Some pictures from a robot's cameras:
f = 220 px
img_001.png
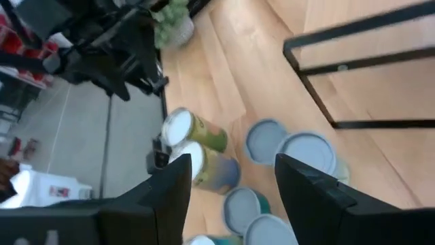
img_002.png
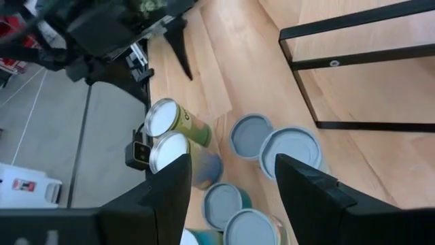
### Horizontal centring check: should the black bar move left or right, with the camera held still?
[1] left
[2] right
1

